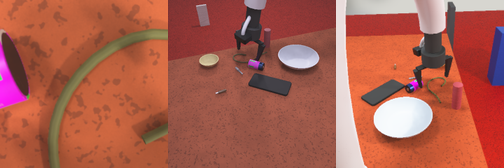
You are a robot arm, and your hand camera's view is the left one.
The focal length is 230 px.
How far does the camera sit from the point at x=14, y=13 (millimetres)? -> Estimated at 117 mm.
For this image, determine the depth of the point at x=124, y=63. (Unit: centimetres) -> Around 13 cm.
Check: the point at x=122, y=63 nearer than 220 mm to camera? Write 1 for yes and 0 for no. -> 1
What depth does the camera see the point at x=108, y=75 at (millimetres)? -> It's 127 mm away.
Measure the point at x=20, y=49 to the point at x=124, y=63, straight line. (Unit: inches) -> Best guess: 2 in.
